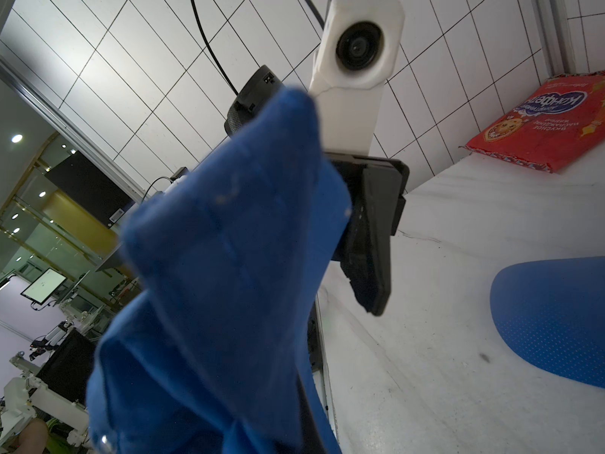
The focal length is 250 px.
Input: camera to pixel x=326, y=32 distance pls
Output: About 15.3 cm.
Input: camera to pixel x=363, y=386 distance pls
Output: About 47.3 cm.
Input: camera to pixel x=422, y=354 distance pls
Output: About 45.5 cm.
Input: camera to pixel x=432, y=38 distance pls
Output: About 62.4 cm.
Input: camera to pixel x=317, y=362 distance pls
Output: About 55.3 cm.
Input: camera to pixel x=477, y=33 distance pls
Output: About 63.0 cm.
